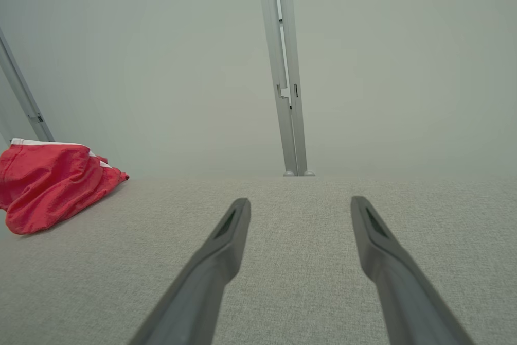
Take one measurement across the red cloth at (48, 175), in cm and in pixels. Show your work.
Actual size ~ 16.4 cm
Edge pixels: (22, 139), (75, 213)
Size in the image = sqrt((75 - 22)**2 + (213 - 139)**2) = 91 px
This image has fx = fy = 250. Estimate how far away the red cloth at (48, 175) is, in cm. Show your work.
Distance = focal length * actual size / size in the image = 250 * 16.4 / 91 = 45.1 cm
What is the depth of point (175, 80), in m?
0.77
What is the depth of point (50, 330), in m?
0.24
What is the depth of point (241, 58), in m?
0.70
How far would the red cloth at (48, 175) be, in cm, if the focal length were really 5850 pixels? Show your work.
Distance = focal length * actual size / size in the image = 5850 * 16.4 / 91 = 1054.3 cm
